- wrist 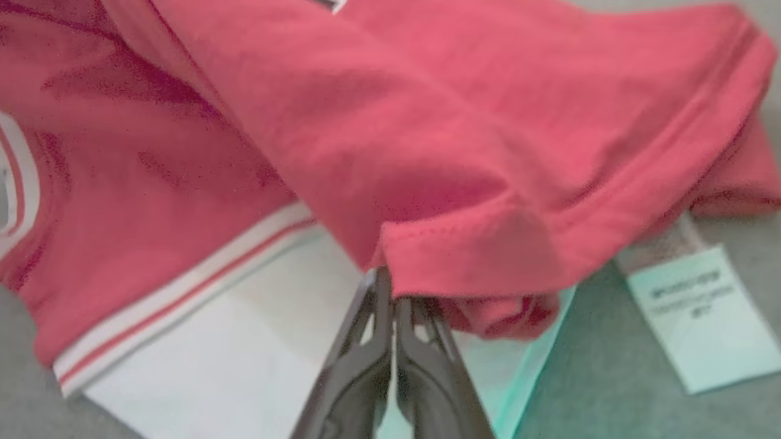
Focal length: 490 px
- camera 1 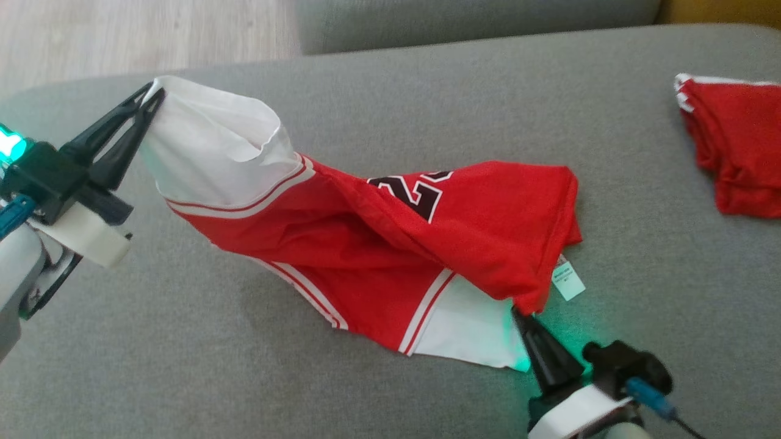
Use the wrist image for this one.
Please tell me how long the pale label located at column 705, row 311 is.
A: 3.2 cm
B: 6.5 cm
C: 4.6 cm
C

